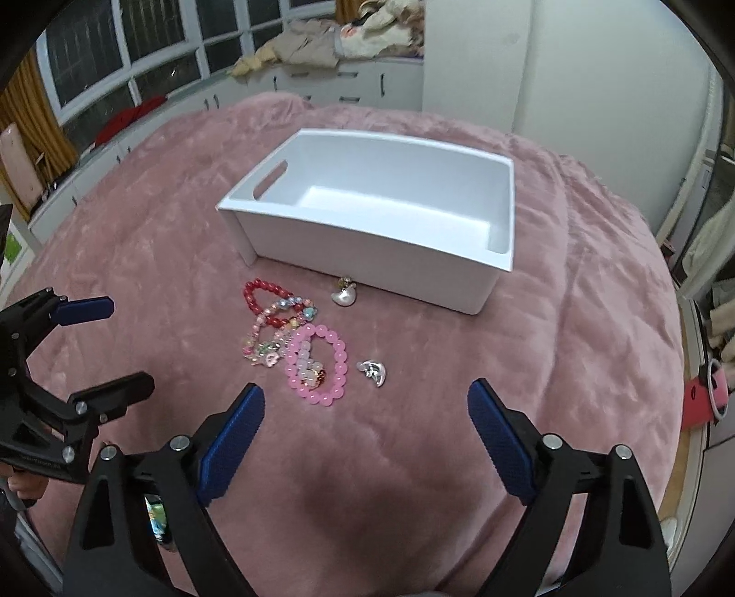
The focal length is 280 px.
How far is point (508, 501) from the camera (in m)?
0.165
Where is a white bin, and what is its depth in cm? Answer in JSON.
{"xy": [409, 216], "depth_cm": 36.2}
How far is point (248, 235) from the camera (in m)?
0.307
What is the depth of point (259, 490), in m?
0.192
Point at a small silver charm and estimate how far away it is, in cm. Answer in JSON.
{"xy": [373, 369], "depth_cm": 25.0}
